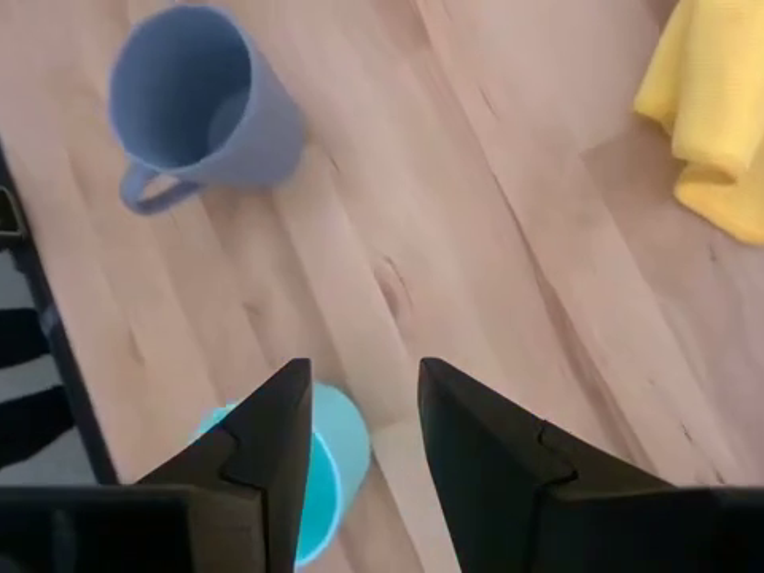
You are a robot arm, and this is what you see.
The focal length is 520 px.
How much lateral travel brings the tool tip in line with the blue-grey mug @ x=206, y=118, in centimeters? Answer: 9.1 cm left
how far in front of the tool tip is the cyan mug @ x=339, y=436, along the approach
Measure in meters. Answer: Roughly 0.128 m
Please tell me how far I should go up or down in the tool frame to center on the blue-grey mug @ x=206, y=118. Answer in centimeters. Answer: 4.3 cm up
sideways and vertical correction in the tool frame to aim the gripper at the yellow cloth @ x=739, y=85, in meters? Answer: 0.174 m right; 0.062 m up
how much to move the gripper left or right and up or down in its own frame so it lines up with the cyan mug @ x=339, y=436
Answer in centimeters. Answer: 0.2 cm left; 11.0 cm down
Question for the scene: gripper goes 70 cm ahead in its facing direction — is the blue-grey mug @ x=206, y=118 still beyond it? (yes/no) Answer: No
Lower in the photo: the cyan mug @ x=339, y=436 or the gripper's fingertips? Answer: The cyan mug @ x=339, y=436
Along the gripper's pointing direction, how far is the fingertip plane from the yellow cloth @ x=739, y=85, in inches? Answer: Roughly 5.8 in
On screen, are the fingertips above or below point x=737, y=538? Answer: Above
